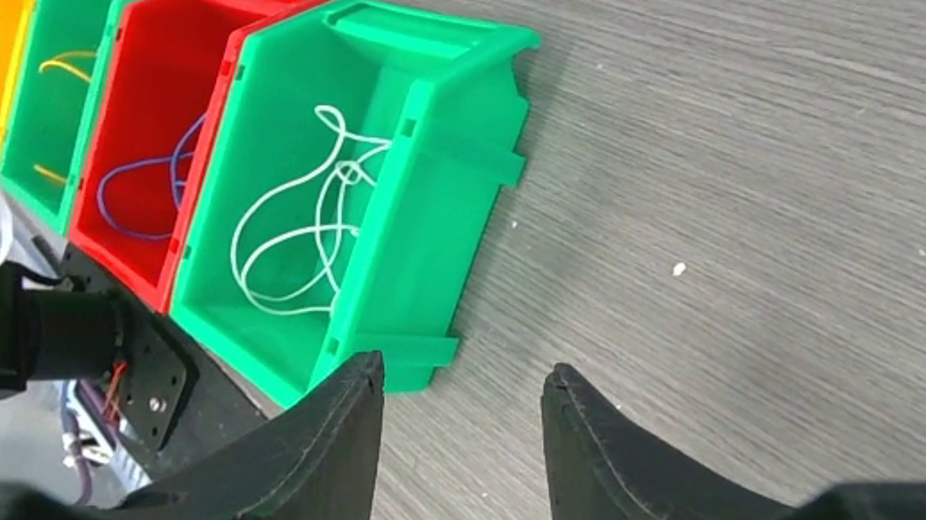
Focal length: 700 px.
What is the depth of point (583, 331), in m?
0.297
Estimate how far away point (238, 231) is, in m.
0.340
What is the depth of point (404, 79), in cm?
36.1
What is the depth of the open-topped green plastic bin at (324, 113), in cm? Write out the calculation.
Actual span ~ 12.9 cm
Edge pixels: (210, 162), (479, 237)
Span in the image = sqrt((479 - 210)**2 + (237 - 162)**2) = 279 px
Distance from the camera = focal length * actual span / span in the image = 700 * 12.9 / 279 = 32.4 cm
